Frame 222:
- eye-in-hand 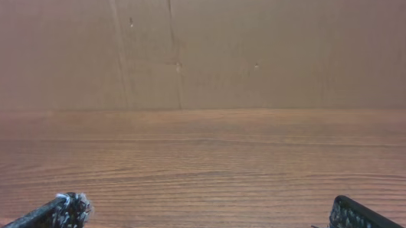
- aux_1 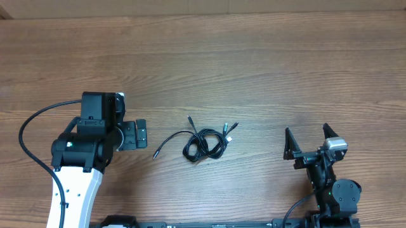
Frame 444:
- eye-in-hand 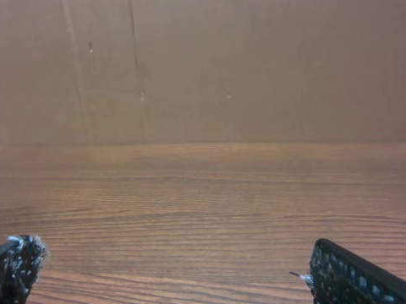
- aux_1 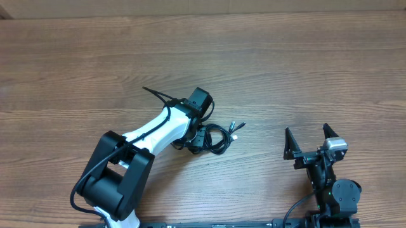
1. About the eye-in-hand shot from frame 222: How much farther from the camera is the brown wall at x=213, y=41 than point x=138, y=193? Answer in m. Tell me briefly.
0.202 m more distance.
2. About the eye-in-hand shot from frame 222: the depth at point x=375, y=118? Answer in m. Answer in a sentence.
The camera is 0.522 m from point x=375, y=118.
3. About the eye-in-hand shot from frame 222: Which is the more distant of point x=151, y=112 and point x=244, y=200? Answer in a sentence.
Point x=151, y=112 is further.
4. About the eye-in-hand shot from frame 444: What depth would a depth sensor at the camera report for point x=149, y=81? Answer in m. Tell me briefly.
Estimated at 0.590 m.
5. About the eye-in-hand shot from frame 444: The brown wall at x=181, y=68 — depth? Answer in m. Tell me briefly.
0.576 m from the camera.
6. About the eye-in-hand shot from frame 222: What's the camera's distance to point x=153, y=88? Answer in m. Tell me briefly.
Depth: 0.652 m.
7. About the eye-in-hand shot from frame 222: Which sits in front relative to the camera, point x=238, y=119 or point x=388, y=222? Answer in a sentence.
Point x=388, y=222 is in front.
